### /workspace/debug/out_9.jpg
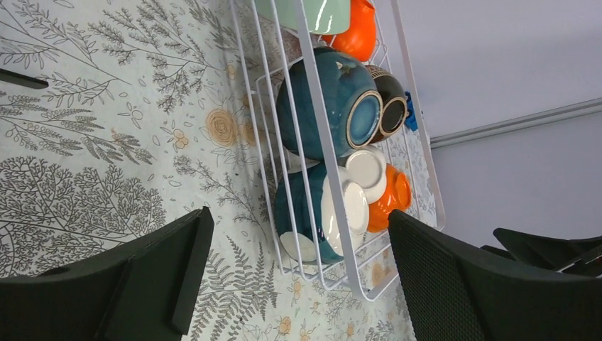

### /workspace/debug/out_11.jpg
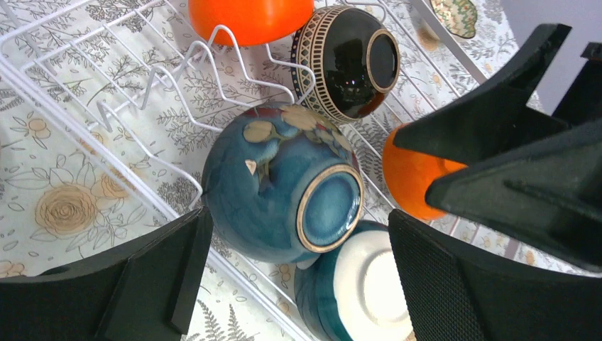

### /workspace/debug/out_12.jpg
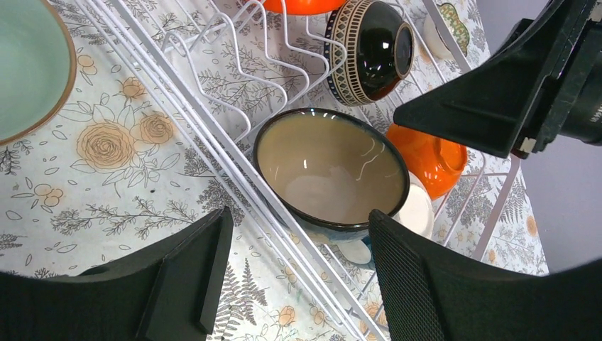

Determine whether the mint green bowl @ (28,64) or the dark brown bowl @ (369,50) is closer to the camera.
The mint green bowl
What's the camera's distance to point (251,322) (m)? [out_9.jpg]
0.295 m
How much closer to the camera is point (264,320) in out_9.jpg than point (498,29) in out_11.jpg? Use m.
0.250 m
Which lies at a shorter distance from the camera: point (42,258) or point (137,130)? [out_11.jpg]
Point (42,258)
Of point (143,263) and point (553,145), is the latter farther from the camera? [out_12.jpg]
Yes
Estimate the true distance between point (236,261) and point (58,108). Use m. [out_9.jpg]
0.187 m
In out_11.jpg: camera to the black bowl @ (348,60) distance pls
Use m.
0.249 m
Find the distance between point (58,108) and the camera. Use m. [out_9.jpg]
0.202 m
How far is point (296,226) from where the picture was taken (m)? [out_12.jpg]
0.189 m
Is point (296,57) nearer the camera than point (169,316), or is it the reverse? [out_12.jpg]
Point (169,316)
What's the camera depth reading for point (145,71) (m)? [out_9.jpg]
0.256 m
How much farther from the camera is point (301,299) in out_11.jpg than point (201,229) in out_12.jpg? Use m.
0.144 m
